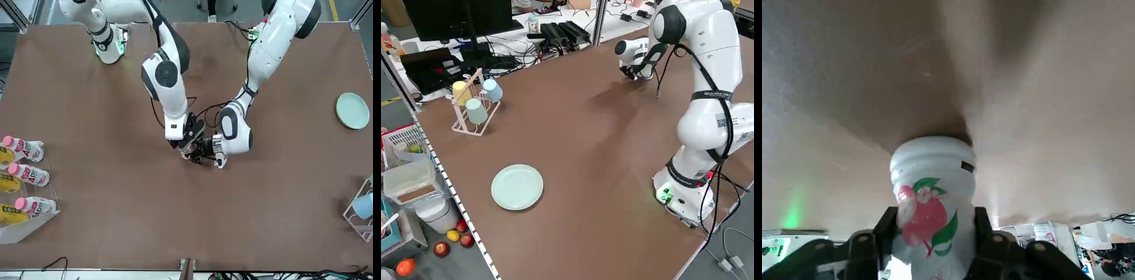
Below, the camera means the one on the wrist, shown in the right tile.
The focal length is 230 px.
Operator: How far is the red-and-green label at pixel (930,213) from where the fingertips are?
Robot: 0.036 m
